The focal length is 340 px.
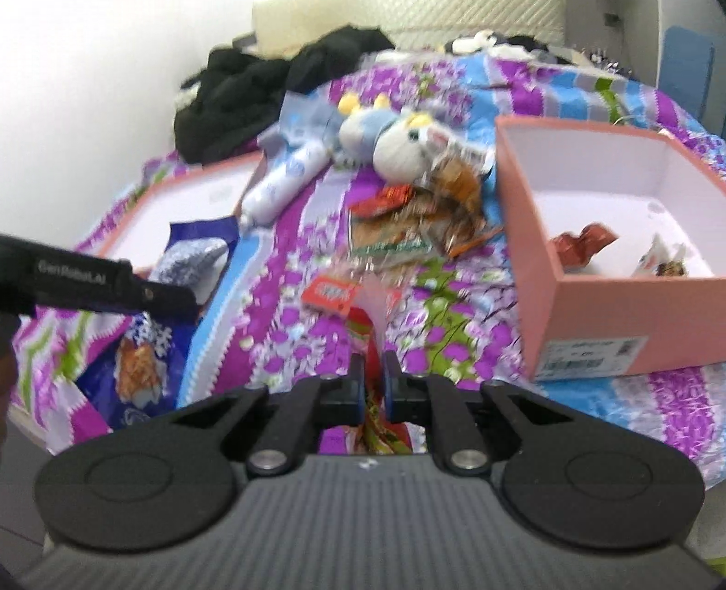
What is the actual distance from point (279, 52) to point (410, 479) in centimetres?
222.9

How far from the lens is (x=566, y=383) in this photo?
0.25 meters

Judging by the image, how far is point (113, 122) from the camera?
112.2 centimetres

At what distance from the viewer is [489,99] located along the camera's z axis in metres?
0.63

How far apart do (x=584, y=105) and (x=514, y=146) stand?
398mm

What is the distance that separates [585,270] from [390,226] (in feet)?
0.81

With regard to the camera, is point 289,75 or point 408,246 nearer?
point 408,246

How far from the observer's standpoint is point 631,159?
1.257 ft

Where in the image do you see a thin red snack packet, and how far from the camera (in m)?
(365, 326), 0.127 m

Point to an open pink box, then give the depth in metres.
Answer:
(594, 312), 0.191 metres

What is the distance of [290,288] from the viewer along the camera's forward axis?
40.3 cm

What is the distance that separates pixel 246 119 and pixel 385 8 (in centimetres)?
141.0

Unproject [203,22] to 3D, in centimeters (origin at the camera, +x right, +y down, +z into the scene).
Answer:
(-106.7, -176.7, 152.3)

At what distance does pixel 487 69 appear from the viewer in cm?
63.6

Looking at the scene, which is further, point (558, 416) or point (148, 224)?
point (148, 224)

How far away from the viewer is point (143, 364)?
18.5 centimetres

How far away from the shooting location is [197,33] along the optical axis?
1578 mm

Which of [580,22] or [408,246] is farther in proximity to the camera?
[580,22]

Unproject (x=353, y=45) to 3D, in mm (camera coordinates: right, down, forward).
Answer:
(-35, -790, 880)
